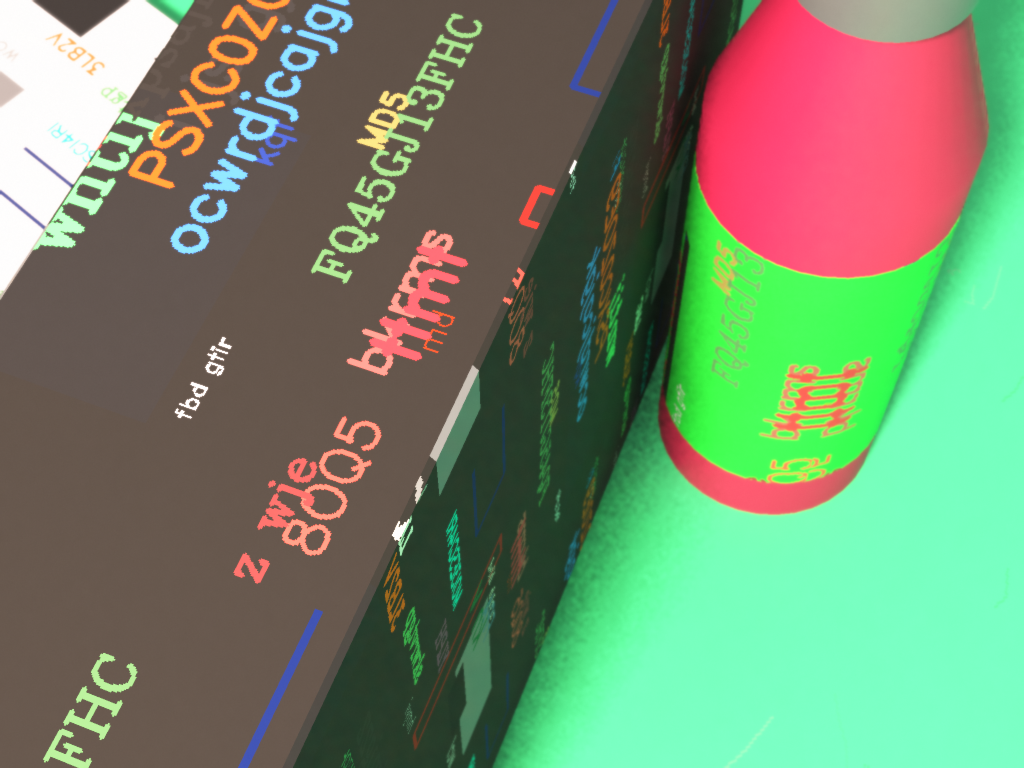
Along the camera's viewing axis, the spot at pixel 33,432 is 19.1 centimetres out.
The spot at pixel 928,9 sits 23.4 centimetres from the camera.
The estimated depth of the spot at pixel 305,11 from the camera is 22.4 centimetres.
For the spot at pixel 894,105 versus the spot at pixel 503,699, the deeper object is the spot at pixel 503,699.
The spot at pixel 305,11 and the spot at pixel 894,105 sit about 8.9 centimetres from each other.
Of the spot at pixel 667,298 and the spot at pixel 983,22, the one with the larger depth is the spot at pixel 983,22.
